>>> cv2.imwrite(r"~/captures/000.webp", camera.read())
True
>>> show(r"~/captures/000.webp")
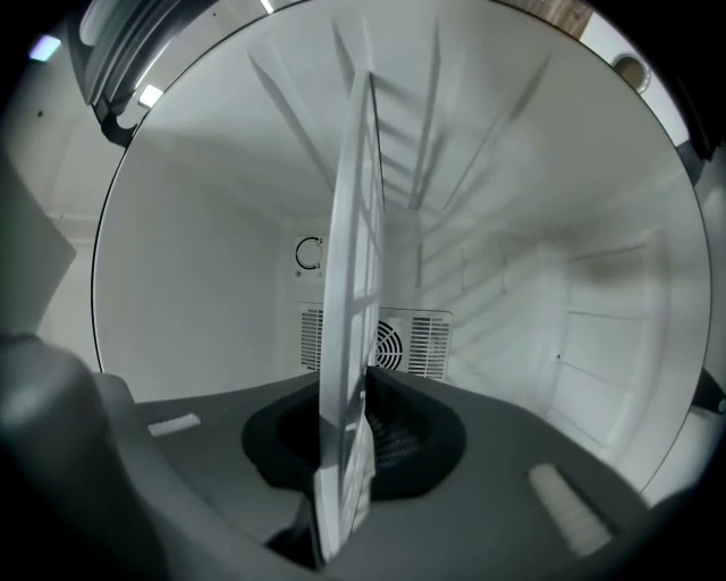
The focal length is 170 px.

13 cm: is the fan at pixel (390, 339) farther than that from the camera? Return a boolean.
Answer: true
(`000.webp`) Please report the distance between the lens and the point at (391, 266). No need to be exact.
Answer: The depth at the point at (391, 266) is 22 cm.
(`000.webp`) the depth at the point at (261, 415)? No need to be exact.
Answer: From the lens, the point at (261, 415) is about 4 cm away.
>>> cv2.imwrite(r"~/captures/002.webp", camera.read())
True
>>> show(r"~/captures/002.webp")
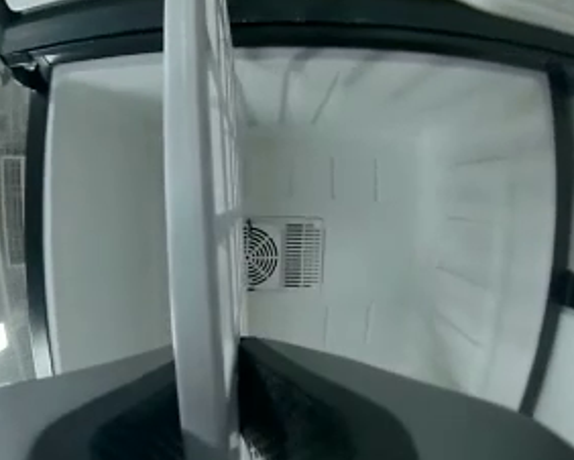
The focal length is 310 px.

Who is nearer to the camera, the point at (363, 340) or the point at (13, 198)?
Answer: Looking at the point at (363, 340) and the point at (13, 198), the camera sits closer to the point at (363, 340).
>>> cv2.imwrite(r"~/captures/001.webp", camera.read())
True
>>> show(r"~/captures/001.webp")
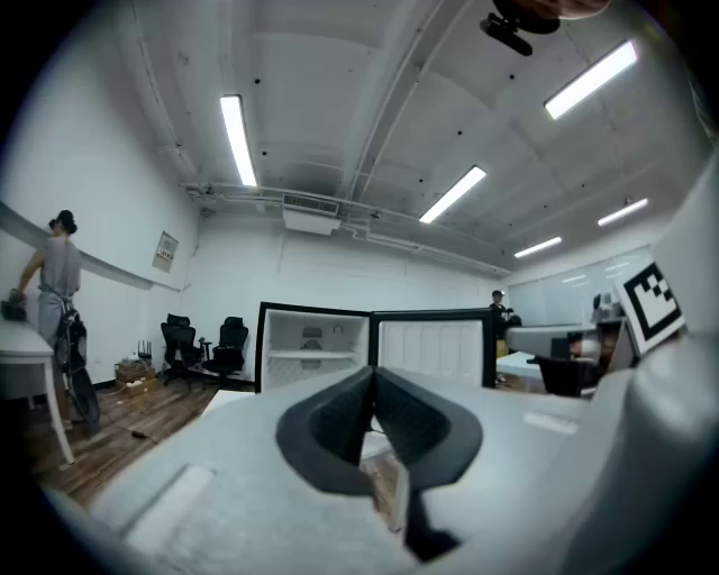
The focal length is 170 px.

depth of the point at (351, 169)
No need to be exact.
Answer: In this image, the depth of the point at (351, 169) is roughly 217 cm.
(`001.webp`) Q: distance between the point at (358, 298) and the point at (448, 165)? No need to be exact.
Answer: The segment joining the point at (358, 298) and the point at (448, 165) has a length of 275 cm.
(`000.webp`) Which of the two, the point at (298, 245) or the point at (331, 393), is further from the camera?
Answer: Of the two, the point at (298, 245) and the point at (331, 393), the farther is the point at (298, 245).
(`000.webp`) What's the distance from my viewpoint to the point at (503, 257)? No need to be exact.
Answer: The photo places the point at (503, 257) at a depth of 20 cm.
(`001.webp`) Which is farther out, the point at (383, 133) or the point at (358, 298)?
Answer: In terms of distance to the camera, between the point at (383, 133) and the point at (358, 298) the larger belongs to the point at (358, 298).
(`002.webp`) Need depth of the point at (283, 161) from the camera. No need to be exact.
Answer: The point at (283, 161) lies at roughly 41 cm from the camera.
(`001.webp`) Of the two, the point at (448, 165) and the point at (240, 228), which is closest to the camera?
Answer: When the point at (448, 165) and the point at (240, 228) are compared by distance to the camera, the closer is the point at (448, 165).
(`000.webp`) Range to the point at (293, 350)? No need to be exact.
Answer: The camera sees the point at (293, 350) at a depth of 23 cm.
